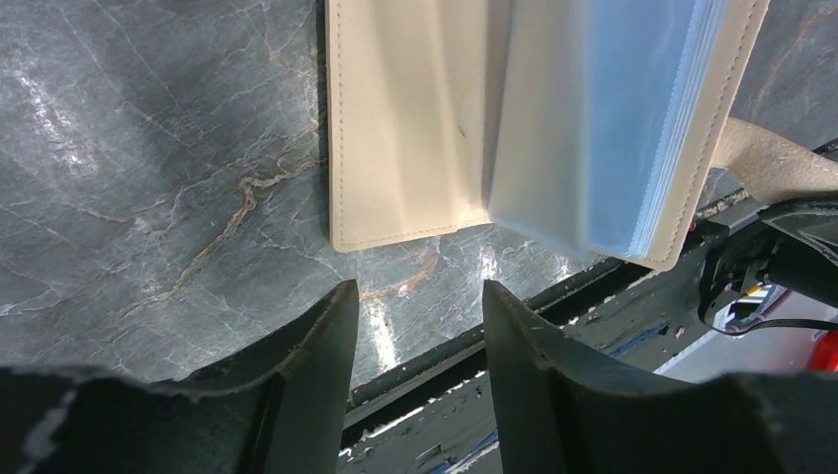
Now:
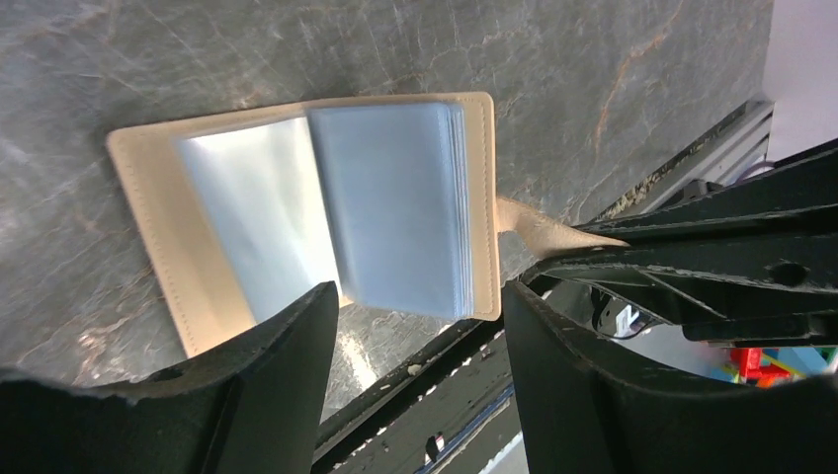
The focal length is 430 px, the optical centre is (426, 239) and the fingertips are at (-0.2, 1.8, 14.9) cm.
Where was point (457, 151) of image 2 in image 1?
[702, 44]
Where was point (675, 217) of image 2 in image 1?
out of view
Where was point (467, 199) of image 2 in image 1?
[691, 116]
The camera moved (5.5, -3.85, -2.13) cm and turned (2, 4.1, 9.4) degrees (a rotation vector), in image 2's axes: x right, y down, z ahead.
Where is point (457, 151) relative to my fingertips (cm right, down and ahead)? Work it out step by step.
In image 1: (702, 44)
Lens distortion: small
Without the rotation = (702, 44) rotated by (-2, -4.1, -9.4) degrees = (625, 31)
Parallax in x = 625 − 457 = 168 px
Pixels from centre = 625 − 426 = 199 px
Depth = (focal length × move right − pixels from centre × move ahead) / parallax = (430 × 5.5 − 199 × (-2.13)) / 168 = (2365 − (-423.87)) / 168 = 2788.87 / 168 = 16.6 cm
Right of the camera = (x − centre x) × depth / focal length = (457 − 426) × 16.6 / 430 = 1.2 cm
Down from the camera = (y − centre y) × depth / focal length = (151 − 239) × 16.6 / 430 = -3.4 cm
Offset = (right, down, depth) − fingertips = (1.2, -3.4, 16.6) − (-0.2, 1.8, 14.9) = (1.4, -5.2, 1.7) cm
If I closed now, would that point be between the fingertips? no
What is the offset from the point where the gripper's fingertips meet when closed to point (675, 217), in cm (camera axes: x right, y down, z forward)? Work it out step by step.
In image 1: out of view, so can't triangulate
Depth by eye ≈ 15.7 cm
Right of the camera = (x − centre x) × depth / focal length = (675 − 426) × 15.7 / 430 = 9.1 cm
Down from the camera = (y − centre y) × depth / focal length = (217 − 239) × 15.7 / 430 = -0.8 cm
Offset = (right, down, depth) − fingertips = (9.1, -0.8, 15.7) − (-0.2, 1.8, 14.9) = (9.3, -2.6, 0.8) cm
If I closed now, would that point be between the fingertips? no
